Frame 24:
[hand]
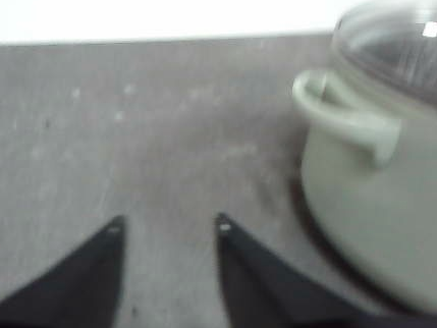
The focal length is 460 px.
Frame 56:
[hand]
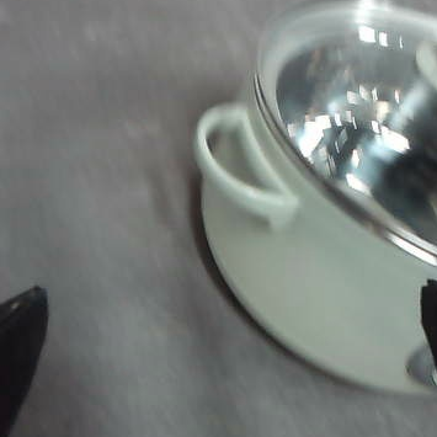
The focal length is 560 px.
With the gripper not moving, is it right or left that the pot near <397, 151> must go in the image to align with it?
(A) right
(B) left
(B)
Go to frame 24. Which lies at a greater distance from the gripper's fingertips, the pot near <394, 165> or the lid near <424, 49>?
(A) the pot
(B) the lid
(B)
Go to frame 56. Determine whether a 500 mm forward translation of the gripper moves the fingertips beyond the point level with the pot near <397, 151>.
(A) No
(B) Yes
(B)
